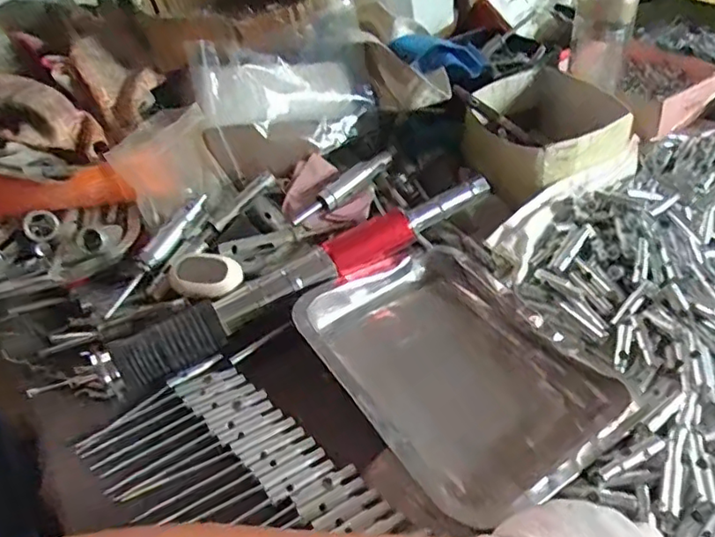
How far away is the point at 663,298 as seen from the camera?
0.50 metres

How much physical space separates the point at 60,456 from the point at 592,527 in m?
0.37

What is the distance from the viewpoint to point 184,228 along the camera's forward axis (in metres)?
0.57

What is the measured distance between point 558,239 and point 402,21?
11.35 inches

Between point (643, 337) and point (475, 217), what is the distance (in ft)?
0.65

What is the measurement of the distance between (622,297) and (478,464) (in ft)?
0.67

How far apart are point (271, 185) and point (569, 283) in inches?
11.82

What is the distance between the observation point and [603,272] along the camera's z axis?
535 millimetres

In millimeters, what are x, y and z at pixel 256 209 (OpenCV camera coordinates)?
(-99, -59, 593)

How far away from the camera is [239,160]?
0.62 m

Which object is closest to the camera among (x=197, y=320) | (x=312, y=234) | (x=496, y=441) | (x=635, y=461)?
(x=635, y=461)

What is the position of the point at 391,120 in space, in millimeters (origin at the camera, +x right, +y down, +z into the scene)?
(41, -179, 718)

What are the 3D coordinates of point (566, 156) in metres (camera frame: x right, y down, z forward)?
(0.207, -0.111, 0.587)

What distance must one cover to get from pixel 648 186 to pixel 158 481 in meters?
0.54

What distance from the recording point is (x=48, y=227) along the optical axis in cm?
54.6

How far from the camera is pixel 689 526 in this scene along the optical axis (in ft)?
1.21

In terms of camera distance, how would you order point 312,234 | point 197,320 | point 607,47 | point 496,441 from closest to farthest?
point 496,441 → point 197,320 → point 312,234 → point 607,47

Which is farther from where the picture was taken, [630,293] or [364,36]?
[364,36]

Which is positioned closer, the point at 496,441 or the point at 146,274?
the point at 496,441

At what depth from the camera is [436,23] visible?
737 millimetres

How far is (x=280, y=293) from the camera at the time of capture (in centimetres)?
53.1

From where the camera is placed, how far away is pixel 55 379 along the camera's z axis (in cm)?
50.9

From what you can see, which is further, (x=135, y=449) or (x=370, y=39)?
(x=370, y=39)
